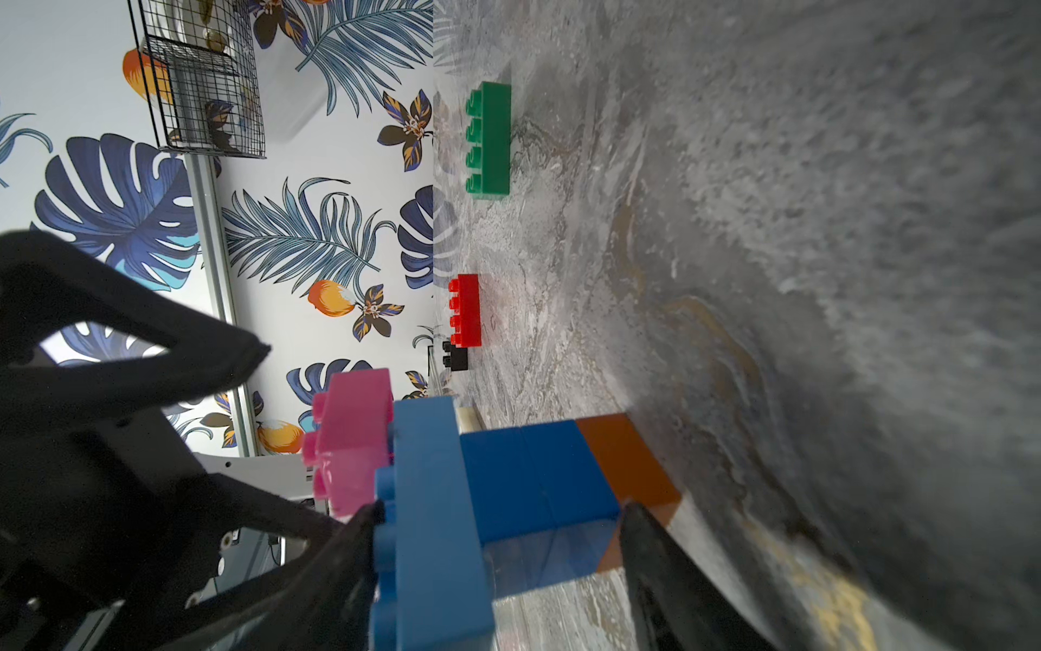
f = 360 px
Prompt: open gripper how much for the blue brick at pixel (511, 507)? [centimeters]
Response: Approx. 1.8 cm

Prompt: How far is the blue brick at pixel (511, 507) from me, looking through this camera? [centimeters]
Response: Approx. 9.2 cm

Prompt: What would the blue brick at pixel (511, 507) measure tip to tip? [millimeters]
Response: Approx. 29 mm

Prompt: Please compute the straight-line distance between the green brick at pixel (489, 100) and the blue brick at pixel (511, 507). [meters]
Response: Approx. 0.221 m

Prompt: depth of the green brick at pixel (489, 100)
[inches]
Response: Approx. 9.0 in

